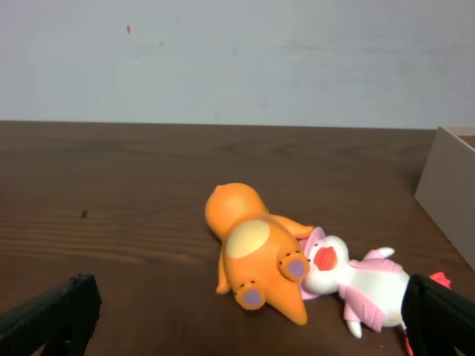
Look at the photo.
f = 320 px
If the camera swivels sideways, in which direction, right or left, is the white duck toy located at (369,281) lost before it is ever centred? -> left
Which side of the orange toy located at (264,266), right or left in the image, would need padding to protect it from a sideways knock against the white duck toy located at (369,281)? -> right
